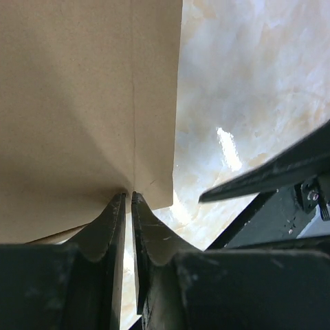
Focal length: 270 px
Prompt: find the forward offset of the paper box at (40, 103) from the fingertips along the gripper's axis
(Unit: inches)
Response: 0.4 in.

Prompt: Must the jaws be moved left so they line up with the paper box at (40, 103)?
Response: Yes.

